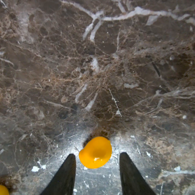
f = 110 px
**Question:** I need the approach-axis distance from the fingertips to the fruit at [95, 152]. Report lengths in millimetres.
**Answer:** 16mm.

